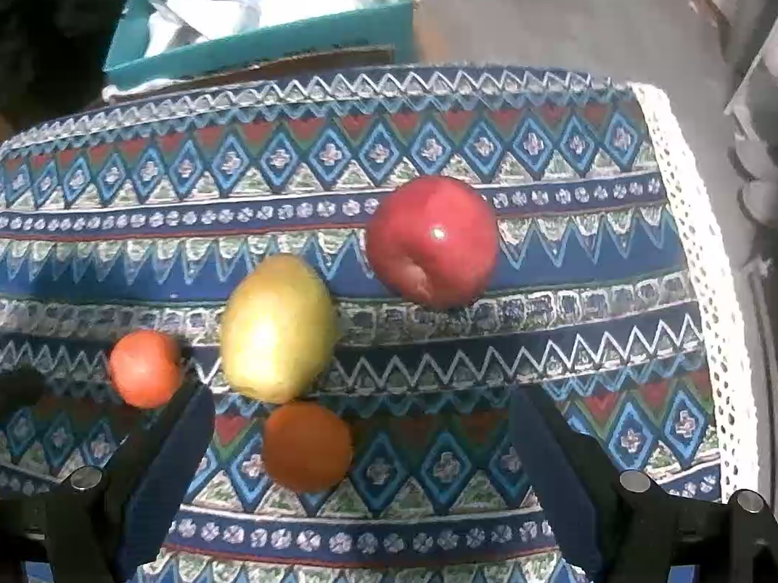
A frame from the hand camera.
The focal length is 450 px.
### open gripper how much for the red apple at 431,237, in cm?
Roughly 6.6 cm

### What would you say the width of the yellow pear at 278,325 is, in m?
Roughly 0.070 m

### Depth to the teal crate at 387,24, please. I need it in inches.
Roughly 16.5 in

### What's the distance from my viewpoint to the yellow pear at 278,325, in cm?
Roughly 21.2 cm

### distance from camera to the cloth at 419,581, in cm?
Roughly 19.0 cm

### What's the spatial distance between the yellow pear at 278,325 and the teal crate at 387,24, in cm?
Roughly 35.8 cm

